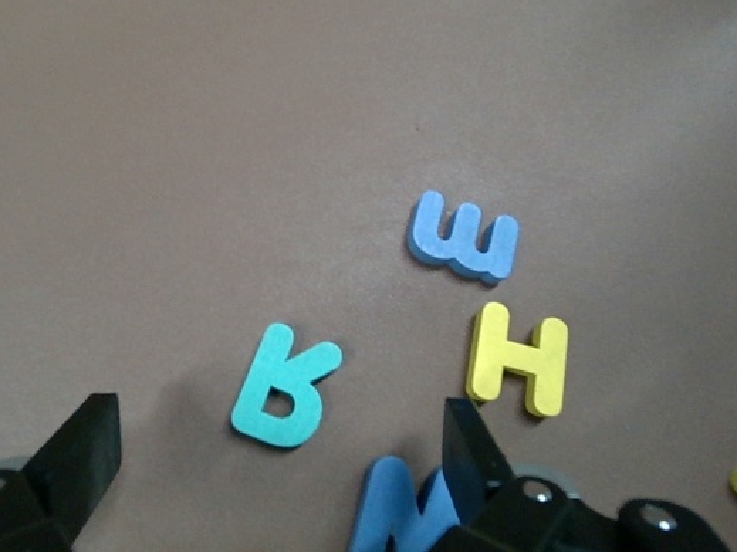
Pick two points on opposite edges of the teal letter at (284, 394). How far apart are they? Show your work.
True span ≈ 2.7 cm
Edges: (266, 441), (300, 354)
Span in the image = √((300 − 266)² + (441 − 354)²) = 93 px
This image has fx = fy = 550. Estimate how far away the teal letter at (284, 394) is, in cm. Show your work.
Distance from the camera = focal length × true span ÷ span in the image = 550 × 2.7 ÷ 93 = 16.0 cm
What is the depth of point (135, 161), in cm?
19.5
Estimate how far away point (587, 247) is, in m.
0.201
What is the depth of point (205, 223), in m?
0.190
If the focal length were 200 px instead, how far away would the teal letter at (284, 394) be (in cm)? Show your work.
Distance from the camera = focal length × true span ÷ span in the image = 200 × 2.7 ÷ 93 = 5.8 cm
